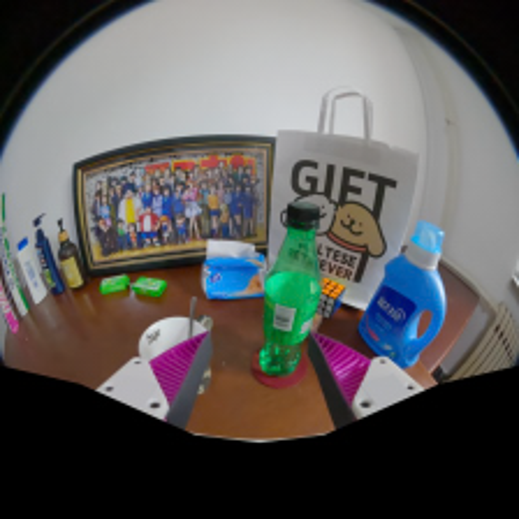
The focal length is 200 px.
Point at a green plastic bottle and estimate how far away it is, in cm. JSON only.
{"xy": [293, 288], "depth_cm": 19.1}
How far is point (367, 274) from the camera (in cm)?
37.1
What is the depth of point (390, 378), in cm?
7.1
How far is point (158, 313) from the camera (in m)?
0.377
